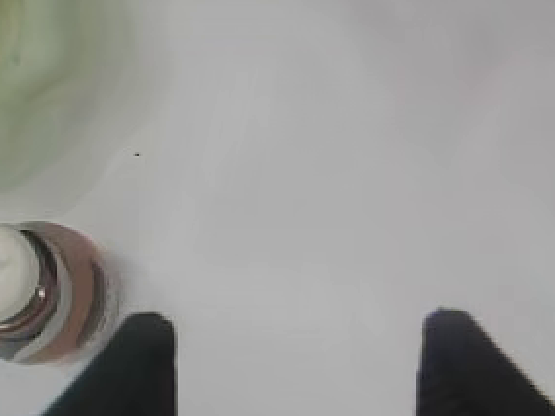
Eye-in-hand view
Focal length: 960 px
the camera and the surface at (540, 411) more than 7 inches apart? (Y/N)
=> N
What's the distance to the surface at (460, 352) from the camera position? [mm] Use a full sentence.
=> The distance from the camera to the surface at (460, 352) is 106 millimeters.
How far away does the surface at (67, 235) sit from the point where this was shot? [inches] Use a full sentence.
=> The camera is separated from the surface at (67, 235) by 15.3 inches.
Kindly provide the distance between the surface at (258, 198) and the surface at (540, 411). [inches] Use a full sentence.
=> As the crow flies, the surface at (258, 198) to the surface at (540, 411) is 15.4 inches.
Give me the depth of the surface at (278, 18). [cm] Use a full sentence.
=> The distance from the camera to the surface at (278, 18) is 50.0 centimeters.
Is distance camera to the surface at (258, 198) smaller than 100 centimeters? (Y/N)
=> Y
